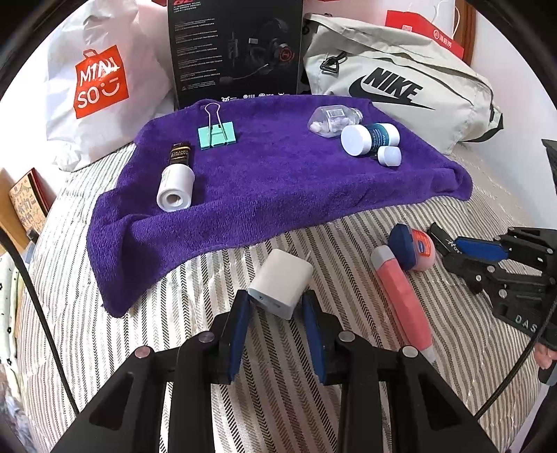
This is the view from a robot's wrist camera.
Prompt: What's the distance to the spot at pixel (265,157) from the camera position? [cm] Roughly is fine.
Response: 20 cm, roughly.

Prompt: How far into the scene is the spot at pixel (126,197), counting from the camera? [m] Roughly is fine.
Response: It's 0.13 m away.

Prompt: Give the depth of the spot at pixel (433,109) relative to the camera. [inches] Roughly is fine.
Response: The spot at pixel (433,109) sits about 9 in away.

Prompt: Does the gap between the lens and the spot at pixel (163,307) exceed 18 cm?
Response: no

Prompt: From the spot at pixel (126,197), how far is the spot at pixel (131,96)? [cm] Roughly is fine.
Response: That's roughly 19 cm.

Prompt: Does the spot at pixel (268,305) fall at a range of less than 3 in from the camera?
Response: no

